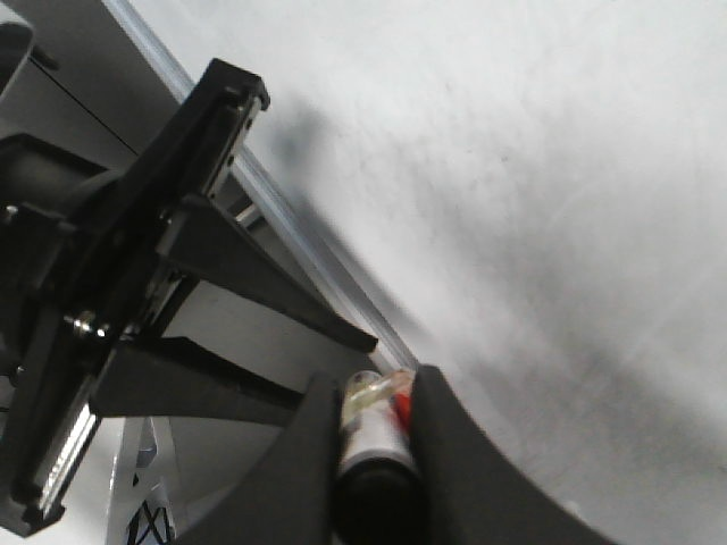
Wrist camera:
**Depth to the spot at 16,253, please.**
0.152 m

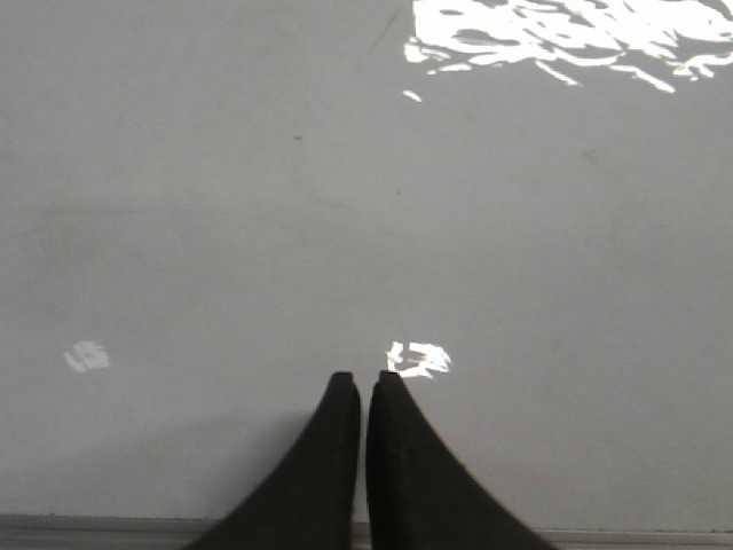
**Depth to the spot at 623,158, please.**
0.155 m

